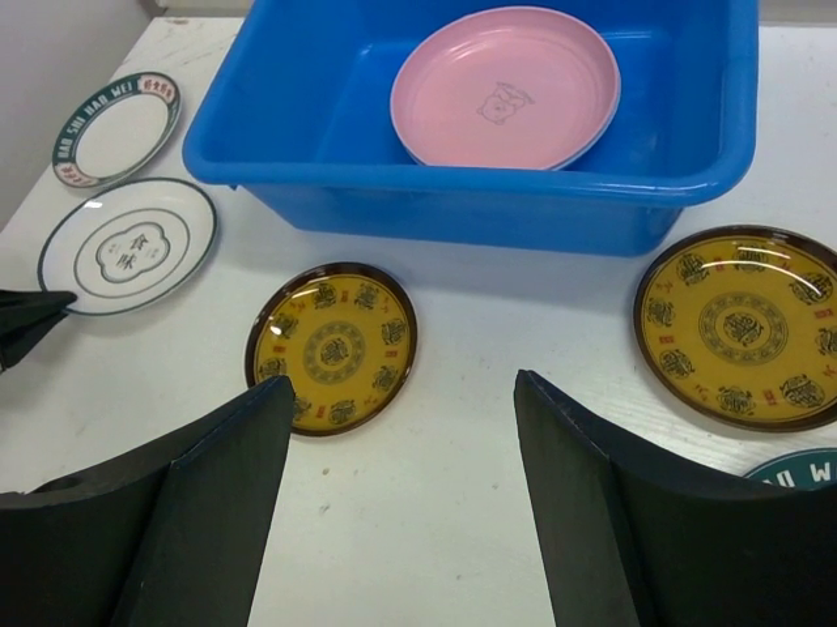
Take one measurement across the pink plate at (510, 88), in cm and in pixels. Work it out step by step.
True span: about 19.7 cm
Edge pixels: (396, 82), (619, 91)
Span in the image = sqrt((619 - 396)^2 + (91 - 82)^2) = 223 px
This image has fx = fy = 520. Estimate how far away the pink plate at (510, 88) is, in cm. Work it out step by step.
Distance from the camera = focal length * true span / span in the image = 520 * 19.7 / 223 = 45.9 cm
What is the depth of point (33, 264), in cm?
58.0
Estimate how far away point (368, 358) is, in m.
0.420
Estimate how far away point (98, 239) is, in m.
0.566
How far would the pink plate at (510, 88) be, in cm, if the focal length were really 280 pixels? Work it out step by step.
Distance from the camera = focal length * true span / span in the image = 280 * 19.7 / 223 = 24.7 cm
